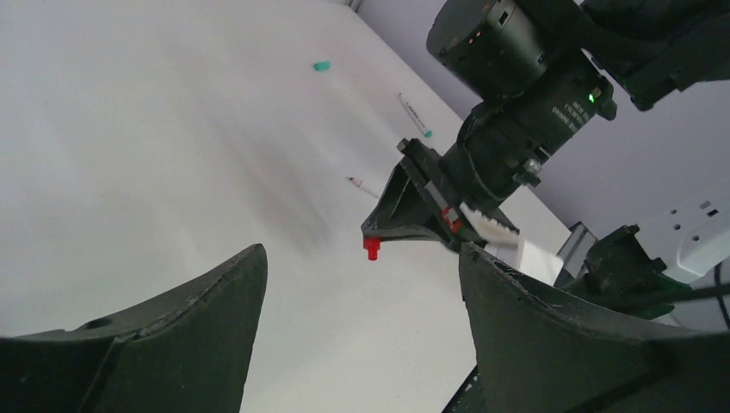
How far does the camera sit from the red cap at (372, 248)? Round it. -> 13 inches
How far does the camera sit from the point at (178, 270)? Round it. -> 11 inches
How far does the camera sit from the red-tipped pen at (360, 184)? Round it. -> 18 inches
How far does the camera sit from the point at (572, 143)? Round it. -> 28 inches
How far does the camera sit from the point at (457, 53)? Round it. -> 8 inches
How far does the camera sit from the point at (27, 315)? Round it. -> 9 inches
